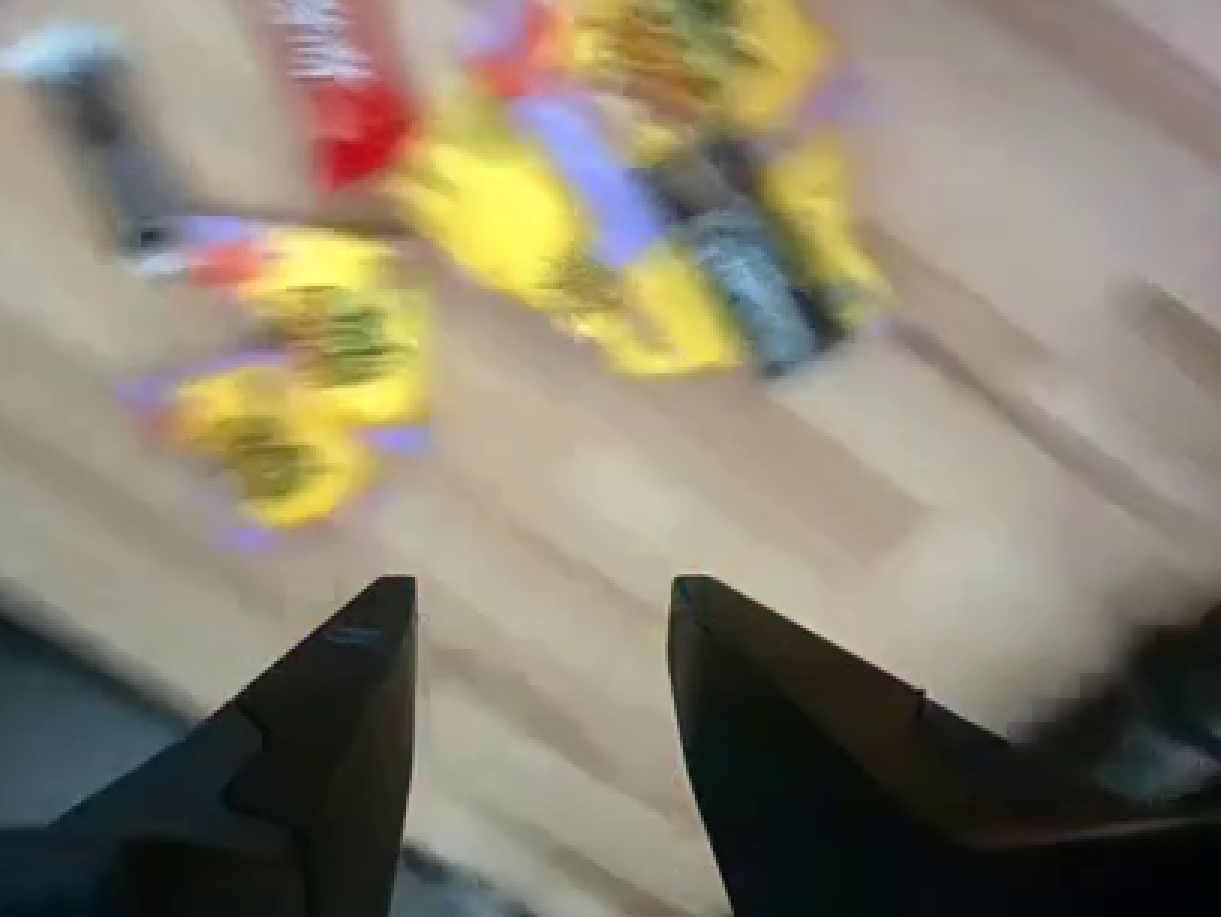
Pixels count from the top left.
Quick question, how long is the yellow packet located at (314, 278)? (in centimeters) A rough figure will do. Answer in JSON. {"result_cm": 8}
Calculate the distance from the red KitKat bar located at (335, 49) to the yellow packet located at (314, 278). (in centimeters) A rough figure will do. Answer in JSON. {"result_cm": 7}
